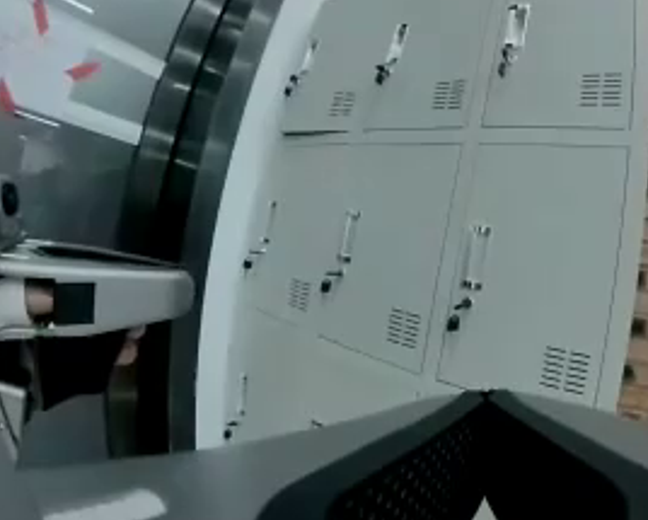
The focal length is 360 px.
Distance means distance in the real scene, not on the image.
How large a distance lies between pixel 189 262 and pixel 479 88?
0.774 m

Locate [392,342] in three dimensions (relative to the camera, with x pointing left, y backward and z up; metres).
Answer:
(-0.117, -0.664, -0.150)

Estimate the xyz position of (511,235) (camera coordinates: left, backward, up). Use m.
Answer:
(-0.280, -0.509, 0.034)

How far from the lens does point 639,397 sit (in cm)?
61.0

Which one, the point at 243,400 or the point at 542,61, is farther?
the point at 243,400

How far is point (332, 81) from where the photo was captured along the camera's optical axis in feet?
2.914

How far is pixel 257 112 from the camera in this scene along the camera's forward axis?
98.8cm

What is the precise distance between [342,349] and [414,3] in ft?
2.572

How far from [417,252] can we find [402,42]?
483 mm

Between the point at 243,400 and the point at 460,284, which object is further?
the point at 243,400

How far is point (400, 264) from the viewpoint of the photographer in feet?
2.188

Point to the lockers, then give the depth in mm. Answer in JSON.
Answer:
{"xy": [453, 192], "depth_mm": 597}

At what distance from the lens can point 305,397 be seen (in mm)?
830

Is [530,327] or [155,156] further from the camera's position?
[155,156]

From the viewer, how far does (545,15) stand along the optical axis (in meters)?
0.484

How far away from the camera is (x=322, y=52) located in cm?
94.1

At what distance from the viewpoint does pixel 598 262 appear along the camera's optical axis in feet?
1.324

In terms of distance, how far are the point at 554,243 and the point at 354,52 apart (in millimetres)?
689
